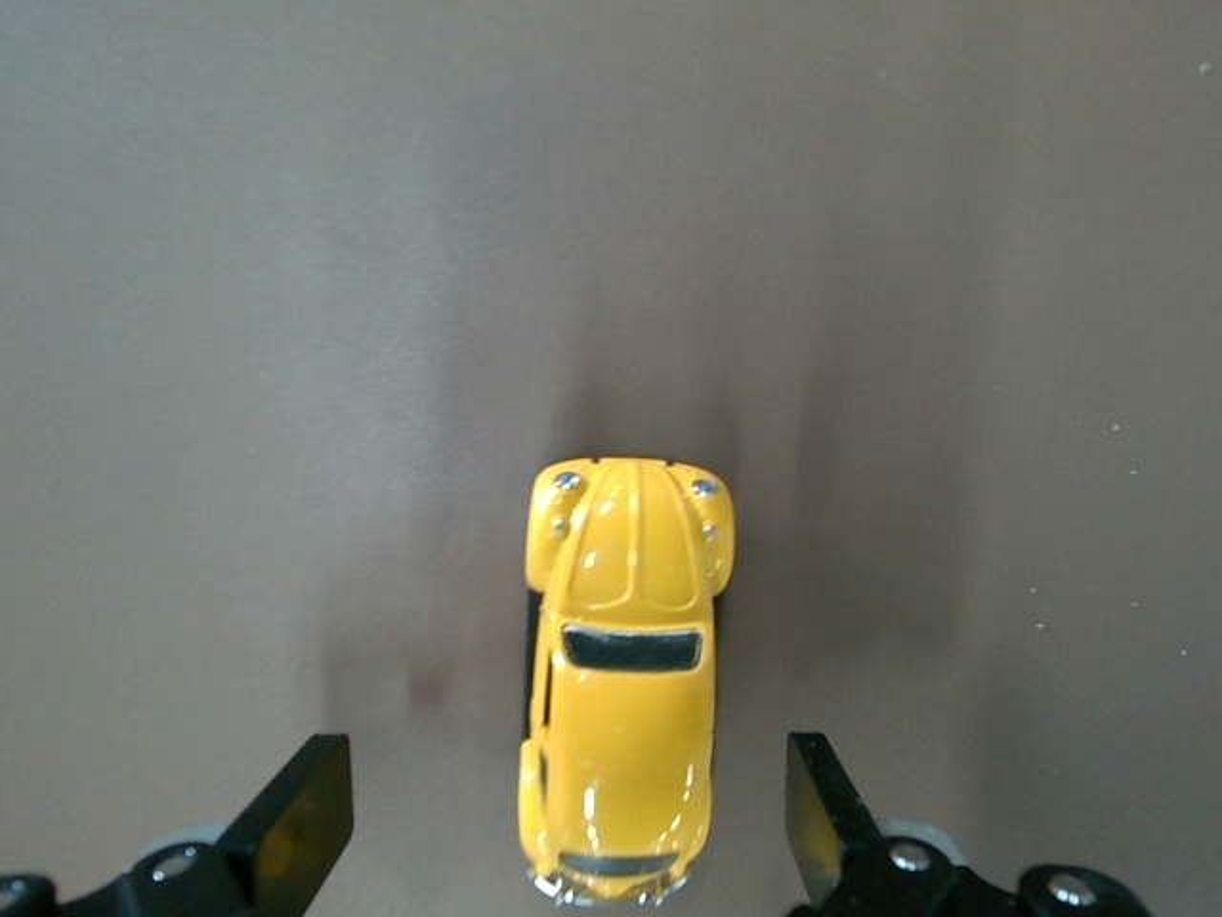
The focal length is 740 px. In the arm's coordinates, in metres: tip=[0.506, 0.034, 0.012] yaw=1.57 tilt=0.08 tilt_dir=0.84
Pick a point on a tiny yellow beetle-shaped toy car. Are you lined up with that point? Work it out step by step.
Tiny yellow beetle-shaped toy car: pixel (621, 684)
Spot straight below the gripper: (570, 746)
Offset right in the image ~ 0.011 m
Offset up in the image ~ 0.019 m
Image right, in the arm's axes = (cos(yaw), sin(yaw)) = (cos(1.57), sin(1.57)) = (0.001, 1.000)
Image up, in the arm's axes = (-sin(yaw), cos(yaw)) = (-1.000, 0.001)
Move = offset right * image right + offset up * image up = 0.011 * (0.001, 1.000) + 0.019 * (-1.000, 0.001) = (-0.019, 0.011) m
New position = tip + move = (0.506, 0.034) + (-0.019, 0.011) = (0.487, 0.045) m
Distance to move = sqrt((-0.019)**2 + 0.011**2) = 0.022 m
Lined up (within 0.02 m)? 0.022 >= 0.02, so no
